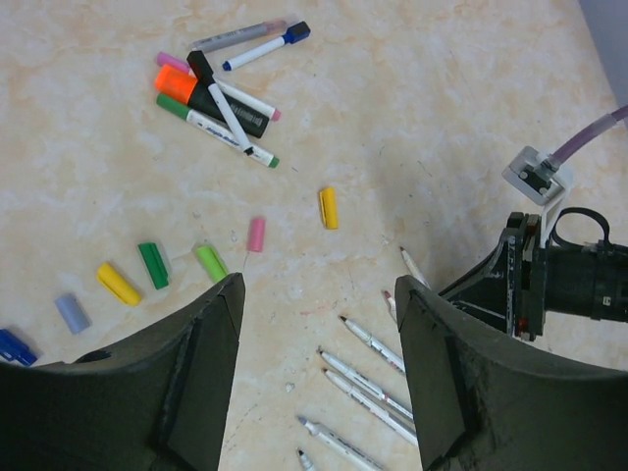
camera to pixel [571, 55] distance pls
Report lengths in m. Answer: 0.554
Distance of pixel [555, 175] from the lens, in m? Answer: 0.280
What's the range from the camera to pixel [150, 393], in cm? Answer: 6.8
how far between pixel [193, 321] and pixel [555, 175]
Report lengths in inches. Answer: 11.2
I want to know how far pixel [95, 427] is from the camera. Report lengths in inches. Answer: 2.2
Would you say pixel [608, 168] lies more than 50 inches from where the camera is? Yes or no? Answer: no
